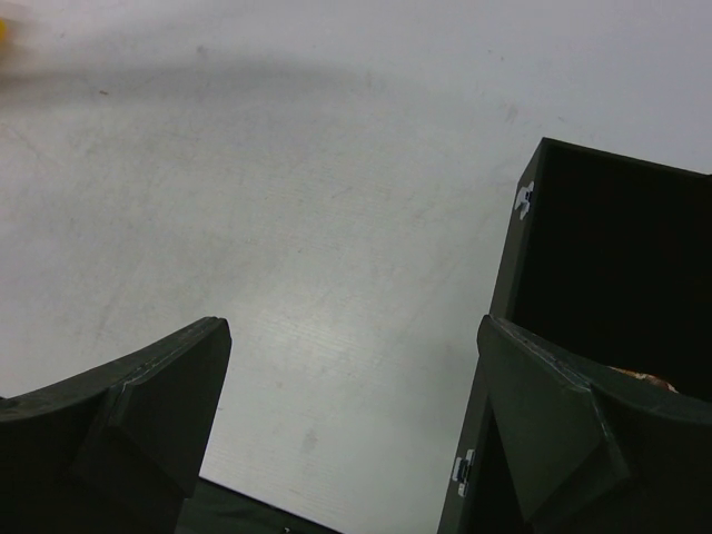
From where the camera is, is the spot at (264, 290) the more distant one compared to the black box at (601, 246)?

yes

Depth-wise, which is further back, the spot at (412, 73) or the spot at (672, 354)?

the spot at (412, 73)

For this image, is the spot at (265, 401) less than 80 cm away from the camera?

yes

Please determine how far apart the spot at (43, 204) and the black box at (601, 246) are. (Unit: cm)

approx. 56.0 cm

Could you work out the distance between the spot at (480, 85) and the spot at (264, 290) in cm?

approx. 33.5 cm

